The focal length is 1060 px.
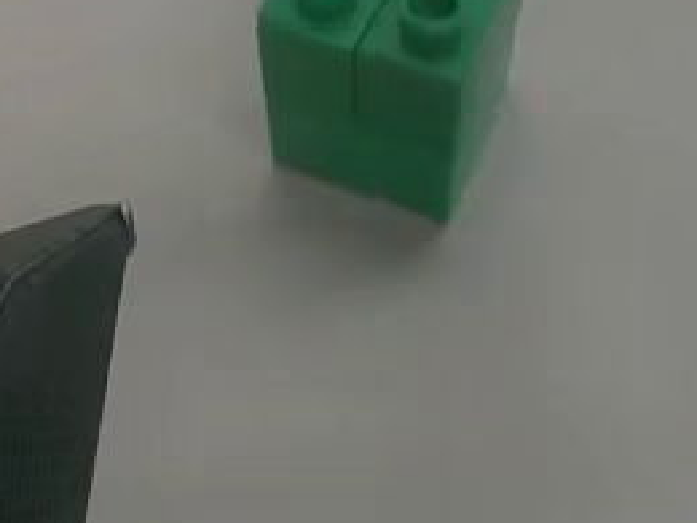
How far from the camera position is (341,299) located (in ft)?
0.56

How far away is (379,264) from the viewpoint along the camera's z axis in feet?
0.57

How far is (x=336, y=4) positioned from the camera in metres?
0.15

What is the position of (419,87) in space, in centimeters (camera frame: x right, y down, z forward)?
(1.0, -2.5, 14.9)

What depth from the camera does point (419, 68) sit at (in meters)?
0.15

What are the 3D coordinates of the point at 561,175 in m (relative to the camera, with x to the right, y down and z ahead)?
(0.036, -0.015, 0.179)

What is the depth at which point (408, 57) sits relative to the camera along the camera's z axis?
0.15 meters

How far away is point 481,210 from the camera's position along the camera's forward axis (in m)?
0.18

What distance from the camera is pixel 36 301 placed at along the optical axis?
78 mm

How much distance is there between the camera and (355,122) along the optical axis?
0.526ft

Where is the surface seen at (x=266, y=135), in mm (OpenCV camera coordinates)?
(-14, -22, 183)

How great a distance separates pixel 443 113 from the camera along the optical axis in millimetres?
152
